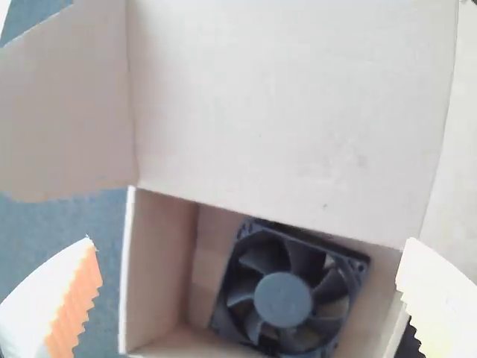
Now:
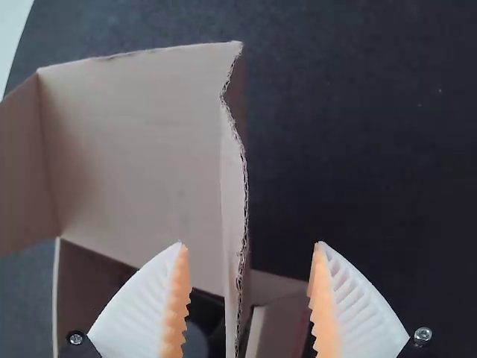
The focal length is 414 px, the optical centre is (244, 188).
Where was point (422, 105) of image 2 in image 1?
out of view
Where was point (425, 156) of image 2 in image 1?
out of view
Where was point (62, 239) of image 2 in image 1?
[138, 189]
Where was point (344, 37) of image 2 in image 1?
out of view
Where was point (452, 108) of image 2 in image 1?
out of view
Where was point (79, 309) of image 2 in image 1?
[150, 274]
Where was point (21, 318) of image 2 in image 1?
hidden
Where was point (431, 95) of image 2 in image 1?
out of view
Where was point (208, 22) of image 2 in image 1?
out of view
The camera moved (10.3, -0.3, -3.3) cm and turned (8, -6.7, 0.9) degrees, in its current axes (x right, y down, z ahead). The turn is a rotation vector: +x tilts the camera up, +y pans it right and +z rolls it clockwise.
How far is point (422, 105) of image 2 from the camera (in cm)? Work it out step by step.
Same point in image 1: out of view, so can't triangulate
Depth ≈ 25.4 cm
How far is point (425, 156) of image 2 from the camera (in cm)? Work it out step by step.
Same point in image 1: out of view, so can't triangulate
Depth ≈ 25.0 cm
